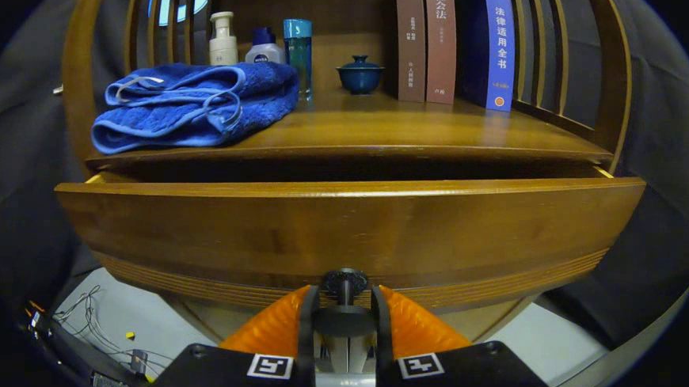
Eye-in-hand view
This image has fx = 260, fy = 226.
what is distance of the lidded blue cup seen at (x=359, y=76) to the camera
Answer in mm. 334 mm
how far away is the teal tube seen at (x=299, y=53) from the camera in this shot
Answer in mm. 305 mm
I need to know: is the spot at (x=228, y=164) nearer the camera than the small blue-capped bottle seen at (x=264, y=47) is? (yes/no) yes
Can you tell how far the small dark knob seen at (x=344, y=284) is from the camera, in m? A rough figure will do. 0.13 m
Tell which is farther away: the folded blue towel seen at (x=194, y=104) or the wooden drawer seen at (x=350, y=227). the folded blue towel
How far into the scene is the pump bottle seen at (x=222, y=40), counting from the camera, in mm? 288 mm
